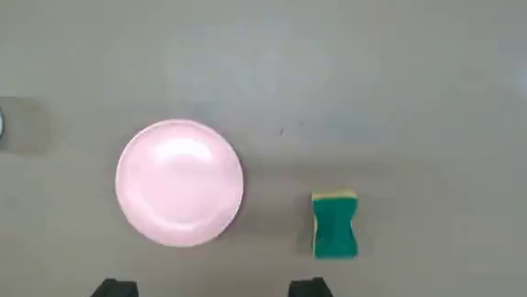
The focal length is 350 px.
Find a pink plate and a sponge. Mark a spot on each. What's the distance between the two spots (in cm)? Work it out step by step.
Pink plate: pixel (179, 175), depth: about 56.4 cm
Sponge: pixel (335, 207), depth: about 54.4 cm
Offset across the image: about 25.0 cm
Depth offset = 56.4 - 54.4 = 2.0 cm
Straight-line distance = sqrt(offset across the image^2 + depth offset^2) = sqrt(25.0^2 + 2.0^2) = 25.1 cm
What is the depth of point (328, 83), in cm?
53.3
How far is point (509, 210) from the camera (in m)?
0.553
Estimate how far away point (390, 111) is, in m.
0.536
